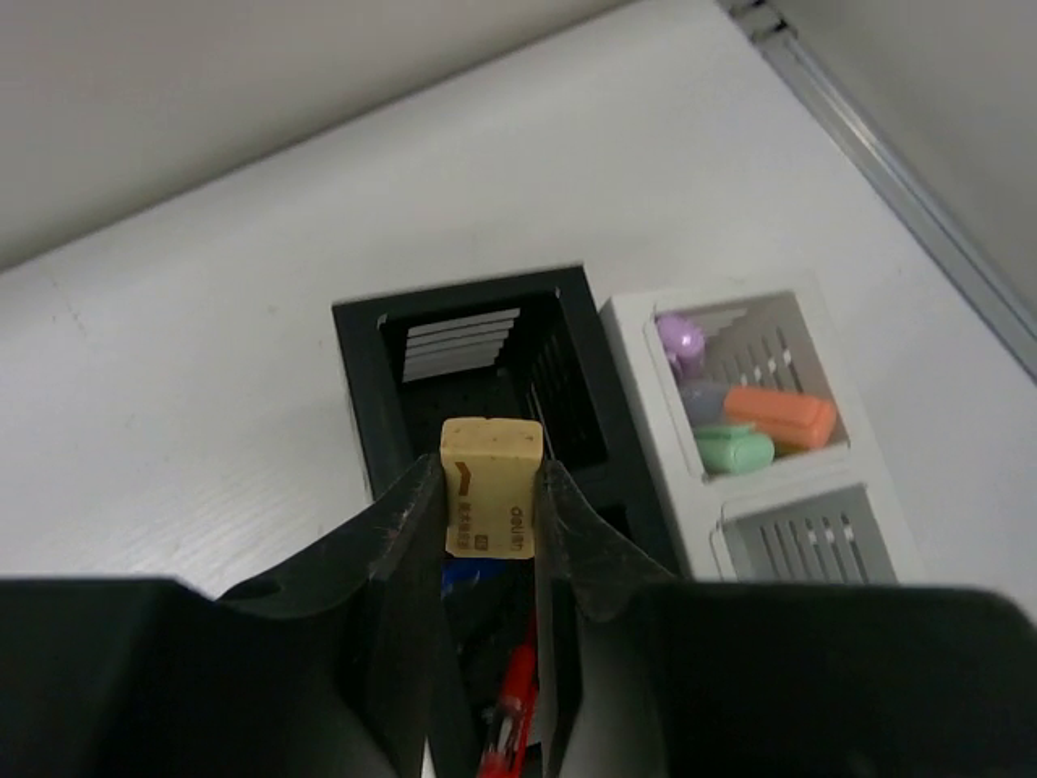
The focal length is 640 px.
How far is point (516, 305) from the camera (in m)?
0.266
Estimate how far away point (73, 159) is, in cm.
31.4
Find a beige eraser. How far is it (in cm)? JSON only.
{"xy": [491, 457], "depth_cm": 13.0}
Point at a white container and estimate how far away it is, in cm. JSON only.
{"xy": [815, 517], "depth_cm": 29.2}
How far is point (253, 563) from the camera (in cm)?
32.8
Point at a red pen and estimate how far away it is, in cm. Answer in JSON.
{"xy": [512, 713], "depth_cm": 22.3}
